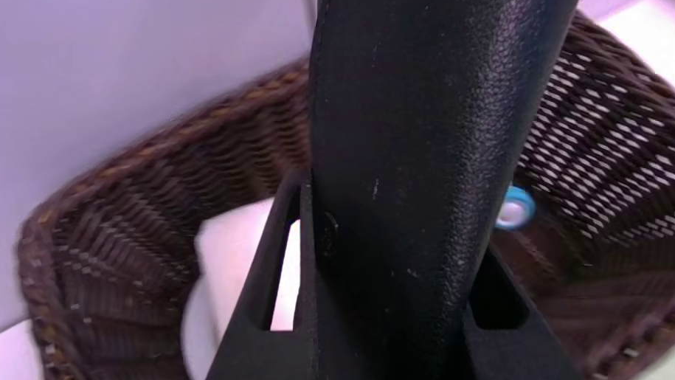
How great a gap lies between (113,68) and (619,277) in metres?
0.260

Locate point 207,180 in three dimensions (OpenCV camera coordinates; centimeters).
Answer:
(-7.3, -0.5, 26.4)

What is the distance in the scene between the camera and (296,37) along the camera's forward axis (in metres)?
0.244

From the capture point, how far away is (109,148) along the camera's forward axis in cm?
23.6

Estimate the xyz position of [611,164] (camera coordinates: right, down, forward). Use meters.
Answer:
(0.142, -0.013, 0.252)

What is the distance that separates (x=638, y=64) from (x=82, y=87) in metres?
0.260

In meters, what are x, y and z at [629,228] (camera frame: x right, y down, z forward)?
(0.152, 0.020, 0.252)

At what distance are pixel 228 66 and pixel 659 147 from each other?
0.209 metres

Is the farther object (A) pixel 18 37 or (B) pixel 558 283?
(B) pixel 558 283

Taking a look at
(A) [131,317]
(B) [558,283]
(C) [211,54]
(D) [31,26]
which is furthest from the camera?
(B) [558,283]

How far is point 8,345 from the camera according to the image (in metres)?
0.303

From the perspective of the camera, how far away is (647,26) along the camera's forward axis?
38.3 centimetres

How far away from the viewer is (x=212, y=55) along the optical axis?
22.7 cm

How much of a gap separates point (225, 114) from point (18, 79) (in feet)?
0.294

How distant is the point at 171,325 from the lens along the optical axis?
0.282 m

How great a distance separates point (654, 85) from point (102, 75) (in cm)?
25.4

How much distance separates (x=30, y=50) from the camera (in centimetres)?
17.9

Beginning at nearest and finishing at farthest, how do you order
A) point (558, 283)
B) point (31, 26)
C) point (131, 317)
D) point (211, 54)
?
point (31, 26) → point (211, 54) → point (131, 317) → point (558, 283)

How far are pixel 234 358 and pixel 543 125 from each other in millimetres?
254

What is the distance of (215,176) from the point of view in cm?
26.5

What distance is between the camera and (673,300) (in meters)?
0.188

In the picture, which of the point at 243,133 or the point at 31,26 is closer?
the point at 31,26

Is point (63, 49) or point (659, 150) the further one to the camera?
point (659, 150)
